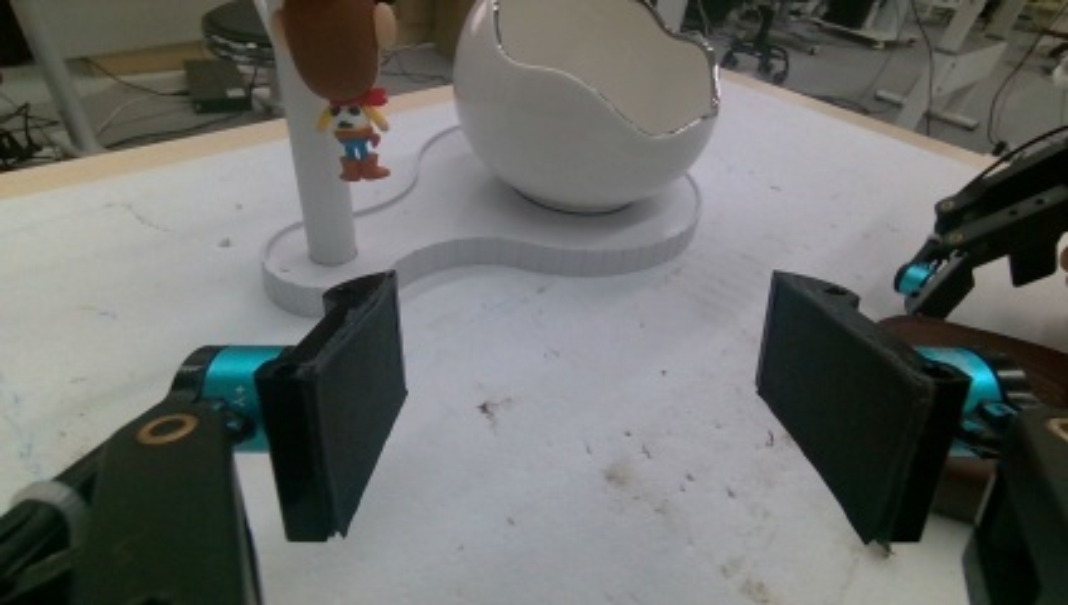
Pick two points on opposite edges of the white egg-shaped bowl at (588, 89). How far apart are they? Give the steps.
Physical size ≈ 12.9 cm
Opposite edges: (457, 107), (716, 107)
Size in pixels = 716 - 457 = 259 px
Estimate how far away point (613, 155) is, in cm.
23.8
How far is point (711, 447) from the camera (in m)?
0.195
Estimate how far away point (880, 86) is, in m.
3.012
